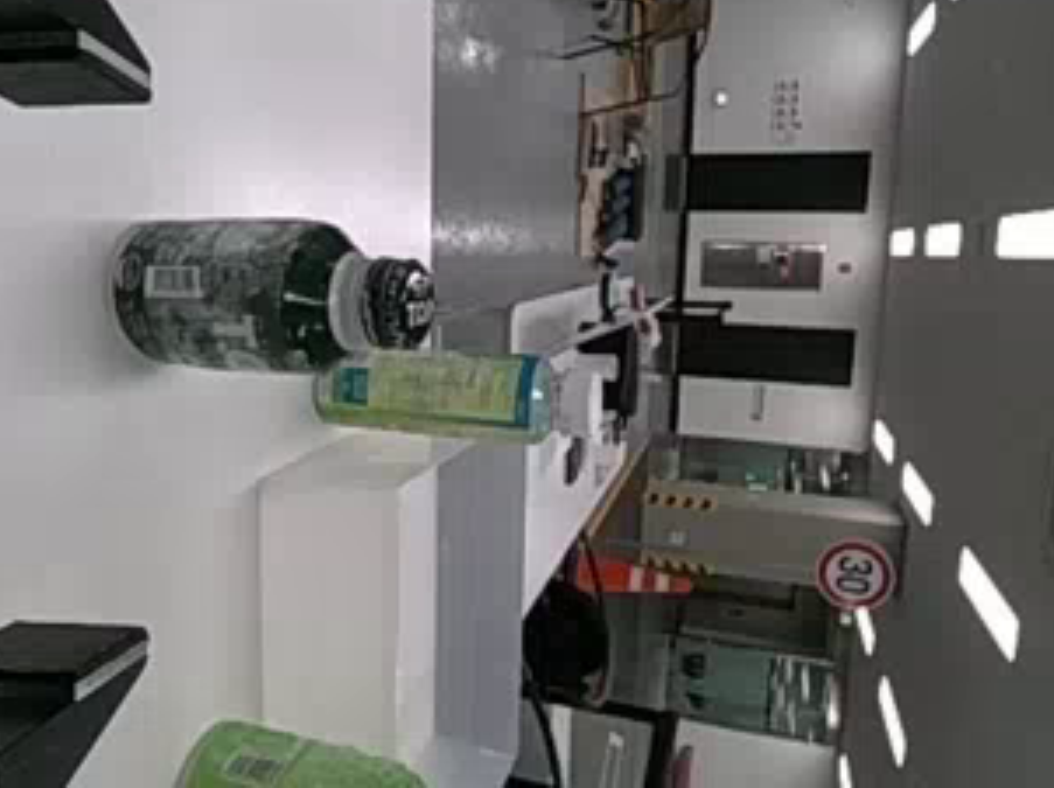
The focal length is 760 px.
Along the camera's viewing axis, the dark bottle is thirty centimetres out.
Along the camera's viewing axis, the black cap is thirty centimetres out.
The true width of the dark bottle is six centimetres.
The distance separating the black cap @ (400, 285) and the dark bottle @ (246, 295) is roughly six centimetres.
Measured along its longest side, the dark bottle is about fourteen centimetres.
